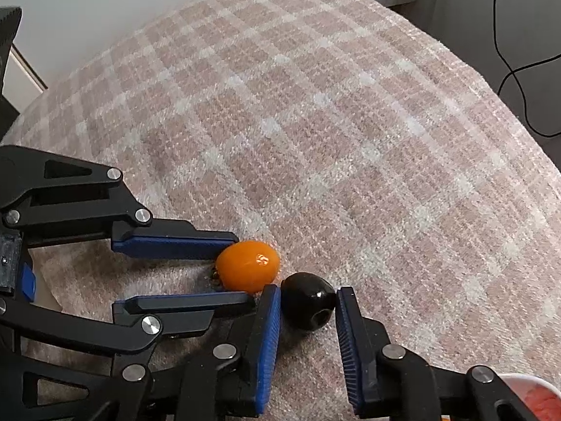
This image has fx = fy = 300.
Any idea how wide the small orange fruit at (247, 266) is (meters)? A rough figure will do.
0.03m.
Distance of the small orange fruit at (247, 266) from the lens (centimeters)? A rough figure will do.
12cm.
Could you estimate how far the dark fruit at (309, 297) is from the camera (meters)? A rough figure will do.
0.12m.
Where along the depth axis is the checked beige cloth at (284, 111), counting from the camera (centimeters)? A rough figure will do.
18cm.
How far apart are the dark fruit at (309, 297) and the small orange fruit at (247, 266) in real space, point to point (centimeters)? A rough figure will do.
3cm.
